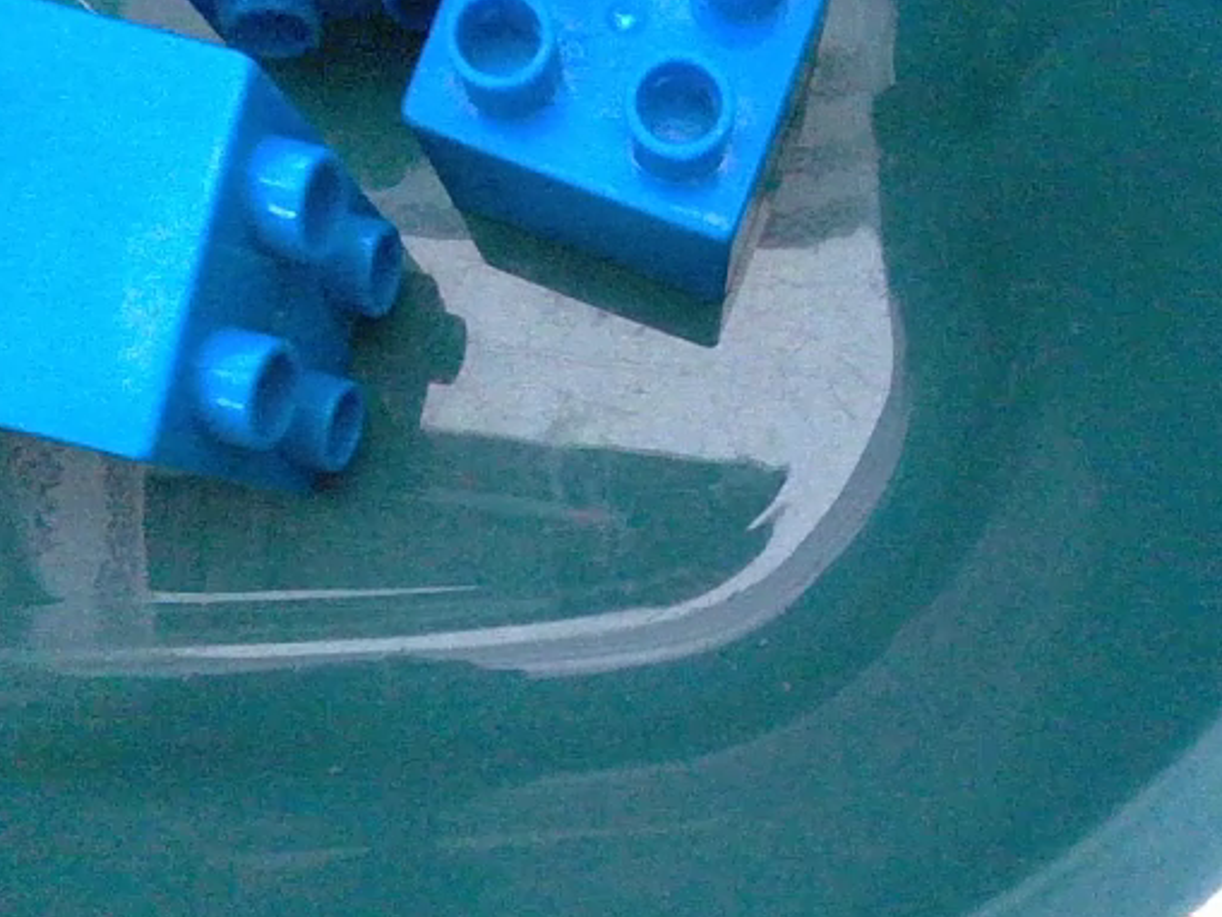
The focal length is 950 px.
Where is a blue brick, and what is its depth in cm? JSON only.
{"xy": [176, 255], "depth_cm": 7.0}
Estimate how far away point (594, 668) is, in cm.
9.1
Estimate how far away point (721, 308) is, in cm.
10.0
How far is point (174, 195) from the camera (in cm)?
7.0
